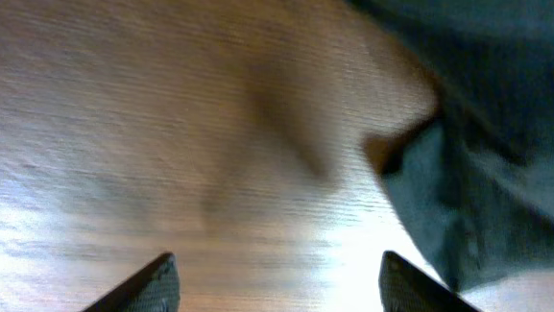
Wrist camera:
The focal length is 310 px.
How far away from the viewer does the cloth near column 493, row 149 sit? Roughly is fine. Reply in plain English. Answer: 11 cm.
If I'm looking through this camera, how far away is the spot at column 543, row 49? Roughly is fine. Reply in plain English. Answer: Roughly 10 cm.
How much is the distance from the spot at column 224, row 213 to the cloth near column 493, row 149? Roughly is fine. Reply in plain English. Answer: My estimate is 10 cm.
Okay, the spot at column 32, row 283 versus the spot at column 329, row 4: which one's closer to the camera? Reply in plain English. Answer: The nearer one is the spot at column 329, row 4.
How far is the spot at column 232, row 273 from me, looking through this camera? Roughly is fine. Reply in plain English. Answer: Somewhere near 12 cm.
